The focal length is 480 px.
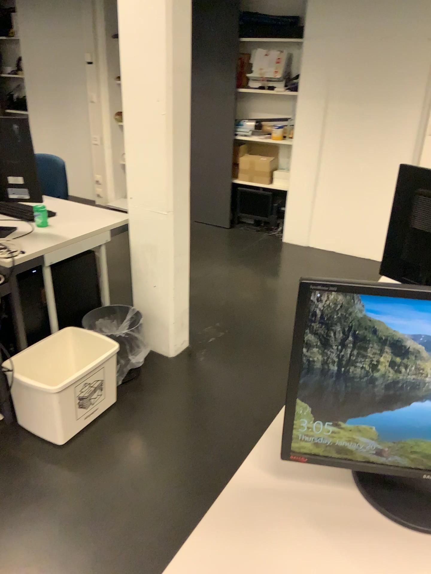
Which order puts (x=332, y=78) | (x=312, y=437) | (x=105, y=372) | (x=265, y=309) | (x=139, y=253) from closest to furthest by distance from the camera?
(x=312, y=437)
(x=105, y=372)
(x=139, y=253)
(x=265, y=309)
(x=332, y=78)

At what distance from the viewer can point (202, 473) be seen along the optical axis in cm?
188

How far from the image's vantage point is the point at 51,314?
2.22 meters

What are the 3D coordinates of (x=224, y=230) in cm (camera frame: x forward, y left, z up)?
(466, -10, 49)

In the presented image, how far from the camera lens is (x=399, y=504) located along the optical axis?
0.89 metres

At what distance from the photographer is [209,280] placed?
3551 mm

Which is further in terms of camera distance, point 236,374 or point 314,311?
point 236,374

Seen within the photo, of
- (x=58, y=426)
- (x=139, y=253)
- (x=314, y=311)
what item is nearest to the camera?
(x=314, y=311)

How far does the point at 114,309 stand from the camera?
2.48 meters

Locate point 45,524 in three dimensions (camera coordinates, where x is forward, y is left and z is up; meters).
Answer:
(1.66, 0.59, -0.84)

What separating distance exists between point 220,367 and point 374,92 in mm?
2445

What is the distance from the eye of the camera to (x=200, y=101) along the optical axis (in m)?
4.40

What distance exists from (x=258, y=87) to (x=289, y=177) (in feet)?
2.76

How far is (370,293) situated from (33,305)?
5.76 ft

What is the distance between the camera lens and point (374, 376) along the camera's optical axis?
2.67 ft

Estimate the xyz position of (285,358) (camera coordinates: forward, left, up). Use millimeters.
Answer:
(2645, -390, -432)

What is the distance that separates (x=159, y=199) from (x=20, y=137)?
667mm

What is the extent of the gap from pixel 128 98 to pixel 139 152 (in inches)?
9.2

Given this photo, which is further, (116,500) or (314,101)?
(314,101)

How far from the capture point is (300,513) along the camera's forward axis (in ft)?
2.88

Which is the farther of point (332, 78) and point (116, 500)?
point (332, 78)

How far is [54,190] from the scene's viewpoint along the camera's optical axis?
2.98 m

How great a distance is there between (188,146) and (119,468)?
3.12m
